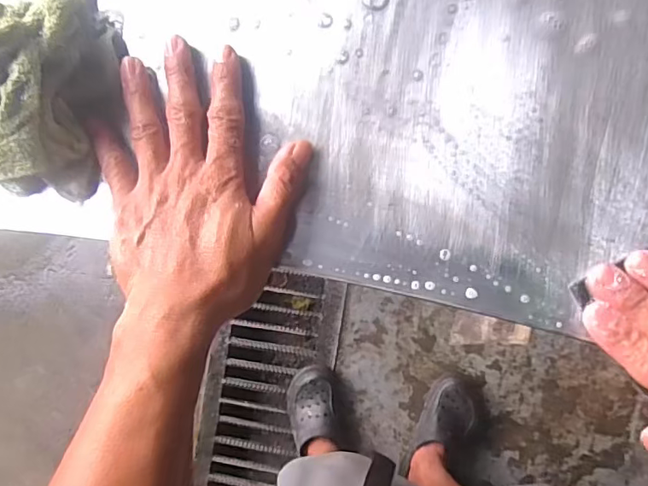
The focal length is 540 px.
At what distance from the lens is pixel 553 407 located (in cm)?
118.4

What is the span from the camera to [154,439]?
0.278 m

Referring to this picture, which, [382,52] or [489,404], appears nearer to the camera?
[382,52]

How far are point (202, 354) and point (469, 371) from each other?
3.302 feet

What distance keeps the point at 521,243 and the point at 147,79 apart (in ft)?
0.835

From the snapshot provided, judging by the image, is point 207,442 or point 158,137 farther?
point 207,442

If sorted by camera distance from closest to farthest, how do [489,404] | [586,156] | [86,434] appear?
1. [86,434]
2. [586,156]
3. [489,404]

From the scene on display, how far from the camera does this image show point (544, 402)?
1.188 metres

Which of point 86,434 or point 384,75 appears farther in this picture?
point 384,75

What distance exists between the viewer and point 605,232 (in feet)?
1.022

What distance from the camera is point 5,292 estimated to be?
1361 millimetres

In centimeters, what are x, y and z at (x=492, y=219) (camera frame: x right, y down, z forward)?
(9.9, -1.4, 32.1)

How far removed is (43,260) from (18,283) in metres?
0.092

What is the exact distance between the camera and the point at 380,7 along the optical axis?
0.335 metres

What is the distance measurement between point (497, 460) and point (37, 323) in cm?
118.1

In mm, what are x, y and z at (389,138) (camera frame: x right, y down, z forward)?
(40, -63, 331)

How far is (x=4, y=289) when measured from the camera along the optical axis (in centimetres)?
136.0

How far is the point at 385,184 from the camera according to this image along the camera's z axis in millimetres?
330

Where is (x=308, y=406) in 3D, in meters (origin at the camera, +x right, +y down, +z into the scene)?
(-0.035, 0.365, 1.182)

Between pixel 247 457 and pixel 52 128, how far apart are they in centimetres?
115.5

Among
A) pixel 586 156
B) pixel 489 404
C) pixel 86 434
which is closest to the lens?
pixel 86 434

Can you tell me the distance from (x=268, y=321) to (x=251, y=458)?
34.7 centimetres

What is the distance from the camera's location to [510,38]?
1.059 ft
